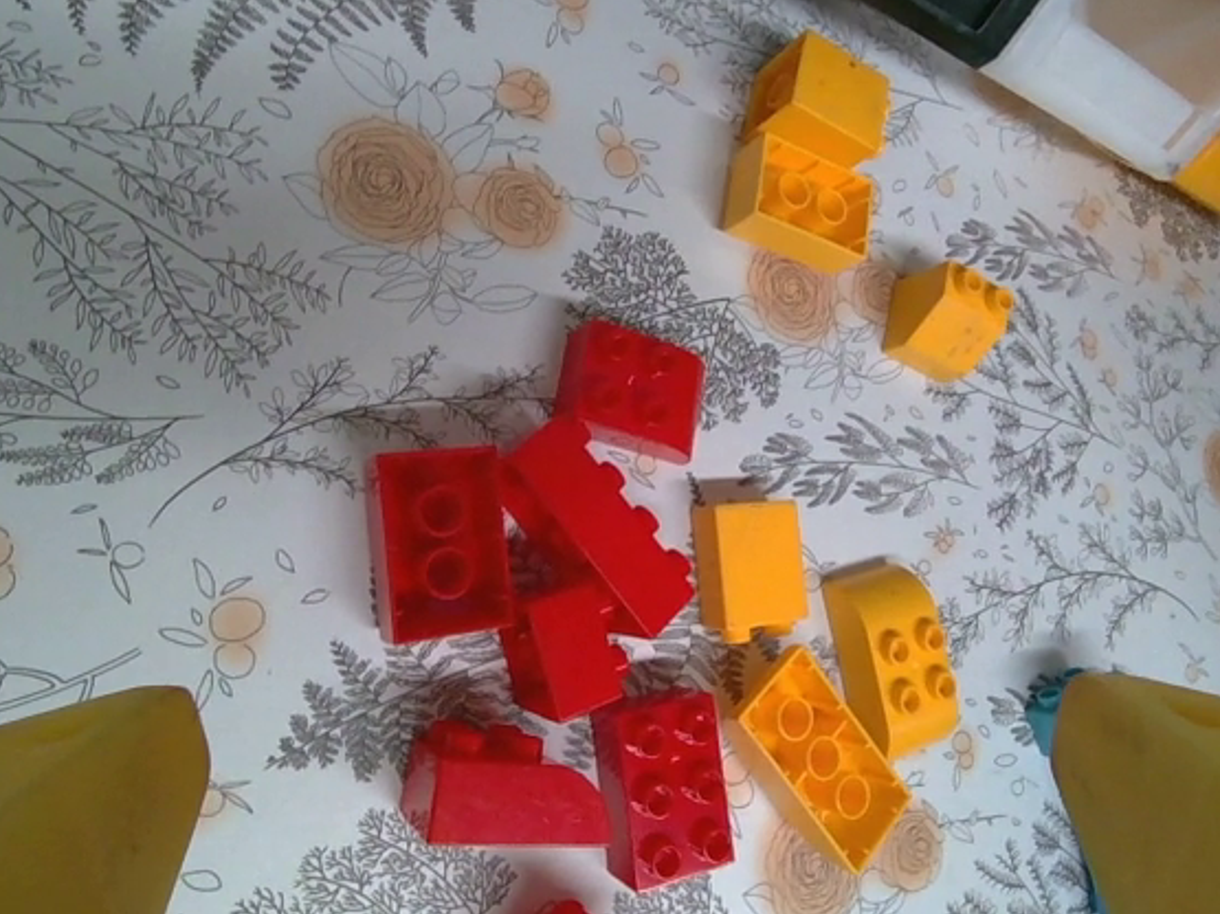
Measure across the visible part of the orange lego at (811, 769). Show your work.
Real span ≈ 3.5 cm
Edge pixels: (772, 797), (864, 732)
Apparent span = sqrt((864 - 772)^2 + (797 - 732)^2) = 113 px
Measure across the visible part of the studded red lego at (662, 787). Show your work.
Real span ≈ 4.9 cm
Edge pixels: (652, 697), (674, 883)
Apparent span = sqrt((674 - 652)^2 + (883 - 697)^2) = 187 px
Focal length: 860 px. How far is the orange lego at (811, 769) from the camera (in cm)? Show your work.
Distance from the camera = focal length * real span / apparent span = 860 * 3.5 / 113 = 26.6 cm
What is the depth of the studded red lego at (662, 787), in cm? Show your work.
Distance from the camera = focal length * real span / apparent span = 860 * 4.9 / 187 = 22.5 cm
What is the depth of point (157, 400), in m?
0.217
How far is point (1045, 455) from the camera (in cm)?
35.4
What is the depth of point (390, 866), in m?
0.221
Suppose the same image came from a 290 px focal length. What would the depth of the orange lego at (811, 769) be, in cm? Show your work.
Distance from the camera = focal length * real span / apparent span = 290 * 3.5 / 113 = 9.0 cm
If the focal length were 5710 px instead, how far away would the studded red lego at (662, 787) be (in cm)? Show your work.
Distance from the camera = focal length * real span / apparent span = 5710 * 4.9 / 187 = 149.6 cm
